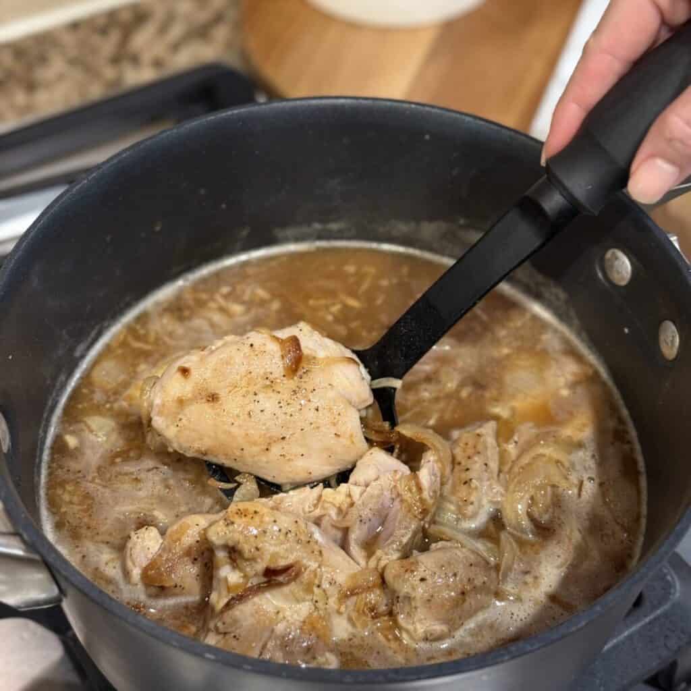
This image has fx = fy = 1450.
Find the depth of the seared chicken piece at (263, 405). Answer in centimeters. 59.8 centimeters.
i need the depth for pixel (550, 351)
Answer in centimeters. 70.4 centimeters.
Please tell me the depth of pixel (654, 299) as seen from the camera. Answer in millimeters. 635 millimeters.
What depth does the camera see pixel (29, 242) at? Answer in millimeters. 604 millimeters.
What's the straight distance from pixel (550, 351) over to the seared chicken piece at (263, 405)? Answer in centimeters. 17.2 centimeters.
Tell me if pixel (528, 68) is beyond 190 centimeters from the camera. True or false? False.
